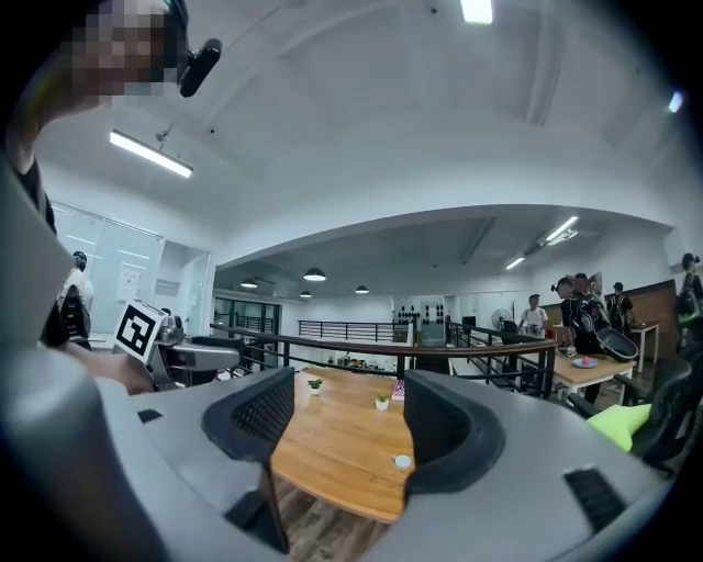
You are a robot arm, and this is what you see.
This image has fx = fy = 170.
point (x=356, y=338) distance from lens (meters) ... 7.06
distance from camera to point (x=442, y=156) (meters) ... 1.32
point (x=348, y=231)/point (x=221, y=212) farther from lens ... point (x=221, y=212)
